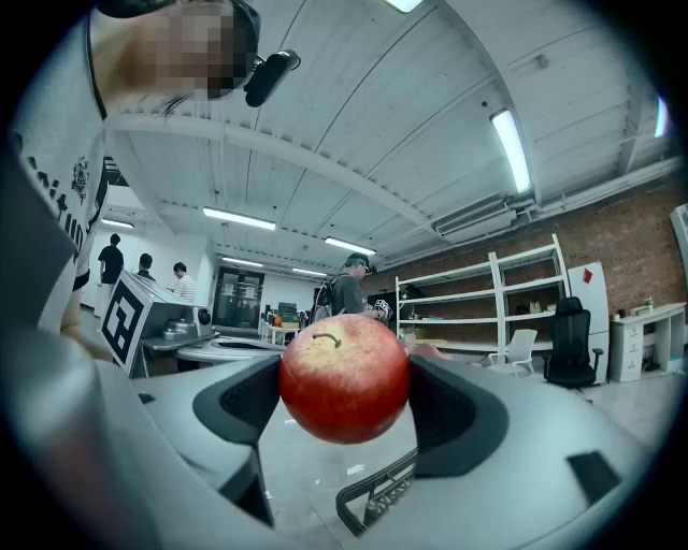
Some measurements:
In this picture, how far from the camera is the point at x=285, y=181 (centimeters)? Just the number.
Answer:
190.3
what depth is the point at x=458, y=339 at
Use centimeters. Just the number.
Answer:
249.8
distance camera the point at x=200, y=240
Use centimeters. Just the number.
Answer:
308.1
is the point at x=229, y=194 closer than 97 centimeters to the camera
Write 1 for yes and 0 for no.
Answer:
0
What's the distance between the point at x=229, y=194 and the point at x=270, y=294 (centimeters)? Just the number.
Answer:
349.9
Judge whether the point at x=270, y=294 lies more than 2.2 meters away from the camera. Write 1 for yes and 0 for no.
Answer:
1
